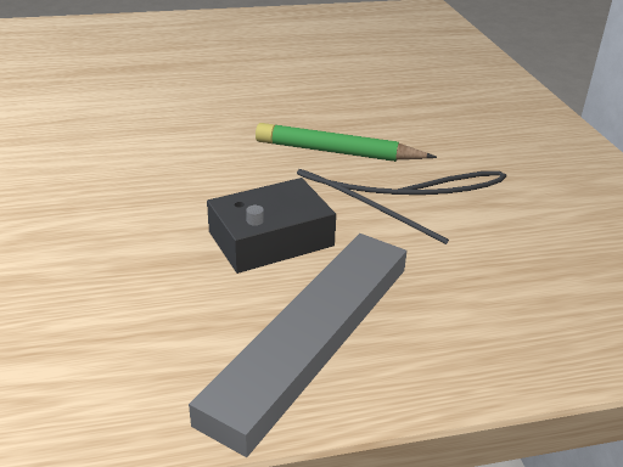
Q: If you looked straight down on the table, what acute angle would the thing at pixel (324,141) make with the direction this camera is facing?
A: approx. 77 degrees
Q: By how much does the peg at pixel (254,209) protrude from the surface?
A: approx. 0.8 cm
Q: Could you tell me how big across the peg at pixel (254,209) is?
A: approx. 1.0 cm
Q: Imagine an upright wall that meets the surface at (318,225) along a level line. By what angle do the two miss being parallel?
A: approx. 1 degree
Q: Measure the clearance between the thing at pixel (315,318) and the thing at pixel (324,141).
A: approx. 11.0 cm
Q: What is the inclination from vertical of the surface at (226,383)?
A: approx. 90 degrees
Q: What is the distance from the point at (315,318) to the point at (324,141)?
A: approx. 19.3 cm
